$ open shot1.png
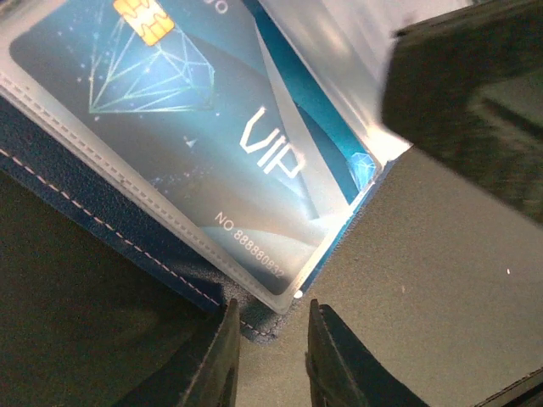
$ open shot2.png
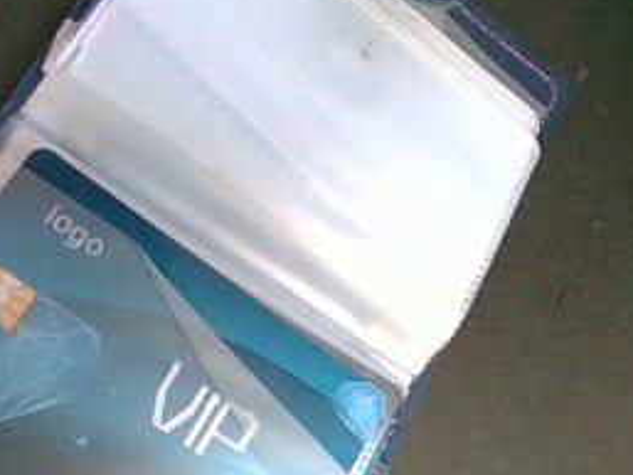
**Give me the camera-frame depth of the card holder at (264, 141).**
7.6 inches.

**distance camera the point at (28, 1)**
7.4 inches.

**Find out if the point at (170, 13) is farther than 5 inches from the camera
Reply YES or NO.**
YES.

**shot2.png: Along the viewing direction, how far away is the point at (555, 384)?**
8.8 inches.

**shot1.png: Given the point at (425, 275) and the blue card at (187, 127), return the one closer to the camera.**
The blue card at (187, 127).

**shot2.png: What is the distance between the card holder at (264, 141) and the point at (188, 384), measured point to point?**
2.0 inches.

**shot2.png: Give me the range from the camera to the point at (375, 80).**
8.0 inches.

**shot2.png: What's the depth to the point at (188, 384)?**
7.1 inches.

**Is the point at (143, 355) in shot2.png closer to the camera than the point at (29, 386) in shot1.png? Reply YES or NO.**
NO.

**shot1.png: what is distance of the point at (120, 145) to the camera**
2.9 inches.

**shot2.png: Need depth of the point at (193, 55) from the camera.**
7.4 inches.

